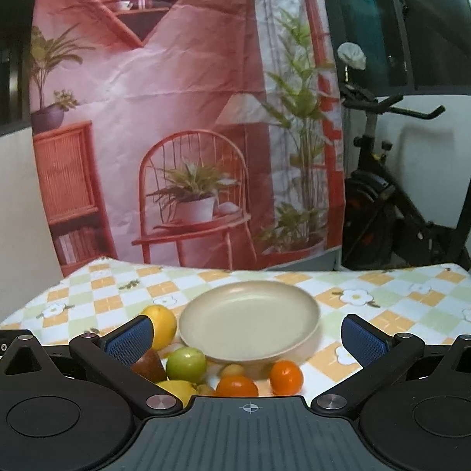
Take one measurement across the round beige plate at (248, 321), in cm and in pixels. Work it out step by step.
Actual size ≈ 19.1 cm
Edges: (180, 332), (319, 311)
Size in pixels = √((319 − 180)² + (332 − 311)²) = 141 px
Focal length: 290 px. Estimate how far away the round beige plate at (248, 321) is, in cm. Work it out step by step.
Depth = focal length × actual size / size in pixels = 290 × 19.1 / 141 = 39.3 cm
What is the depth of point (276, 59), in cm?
98.3
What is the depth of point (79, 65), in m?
0.679
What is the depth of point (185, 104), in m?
0.893
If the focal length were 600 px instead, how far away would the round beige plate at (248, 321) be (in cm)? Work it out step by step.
Depth = focal length × actual size / size in pixels = 600 × 19.1 / 141 = 81.3 cm
